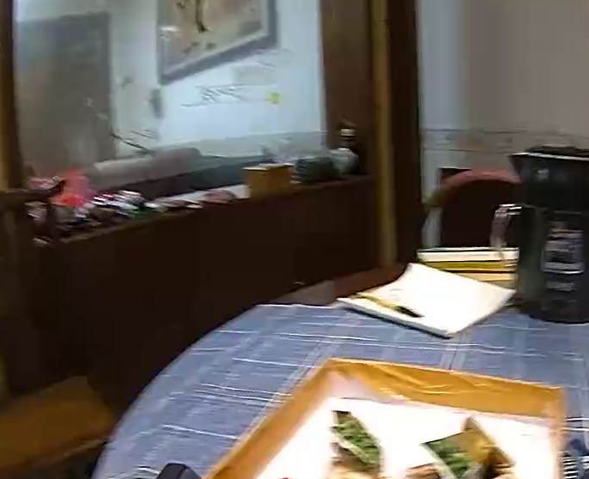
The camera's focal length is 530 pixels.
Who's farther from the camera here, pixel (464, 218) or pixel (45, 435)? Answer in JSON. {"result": "pixel (464, 218)"}
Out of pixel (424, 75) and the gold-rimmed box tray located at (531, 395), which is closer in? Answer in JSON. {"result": "gold-rimmed box tray located at (531, 395)"}
